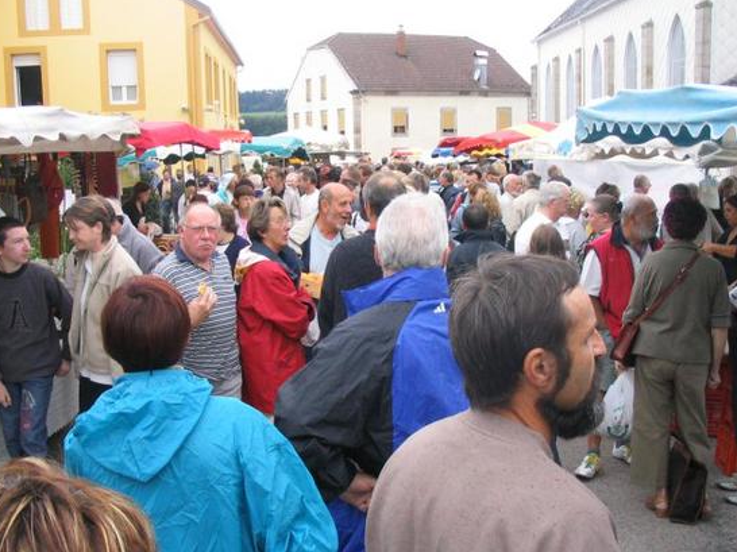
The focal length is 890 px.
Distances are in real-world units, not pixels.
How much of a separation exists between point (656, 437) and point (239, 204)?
589 cm

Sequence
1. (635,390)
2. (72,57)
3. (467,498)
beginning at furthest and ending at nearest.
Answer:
(72,57)
(635,390)
(467,498)

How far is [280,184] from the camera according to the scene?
44.6 feet

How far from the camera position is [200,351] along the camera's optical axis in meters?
4.91

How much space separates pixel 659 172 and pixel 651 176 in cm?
15

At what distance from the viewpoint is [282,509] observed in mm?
2291

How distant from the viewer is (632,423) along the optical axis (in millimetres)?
5695

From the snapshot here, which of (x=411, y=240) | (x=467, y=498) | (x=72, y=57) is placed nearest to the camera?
(x=467, y=498)

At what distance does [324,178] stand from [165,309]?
45.7 feet

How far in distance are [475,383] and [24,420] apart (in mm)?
4719

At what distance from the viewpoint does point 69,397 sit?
22.9 feet

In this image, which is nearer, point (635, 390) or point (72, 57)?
point (635, 390)

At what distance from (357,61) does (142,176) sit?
1898 inches

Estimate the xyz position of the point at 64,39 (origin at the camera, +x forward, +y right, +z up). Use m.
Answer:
(32.17, -11.01, 8.55)

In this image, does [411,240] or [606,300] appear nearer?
[411,240]

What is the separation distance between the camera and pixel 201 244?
195 inches

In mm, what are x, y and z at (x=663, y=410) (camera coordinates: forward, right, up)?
(5481, 1807, -828)

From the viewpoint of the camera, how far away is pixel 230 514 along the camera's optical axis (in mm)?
2313

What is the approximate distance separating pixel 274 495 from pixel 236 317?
9.47 feet

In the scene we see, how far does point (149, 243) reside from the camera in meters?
7.22

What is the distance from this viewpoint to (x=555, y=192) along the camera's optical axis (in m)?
8.15

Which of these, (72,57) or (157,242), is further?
(72,57)

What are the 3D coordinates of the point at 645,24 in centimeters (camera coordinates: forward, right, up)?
(2820, 867, 785)
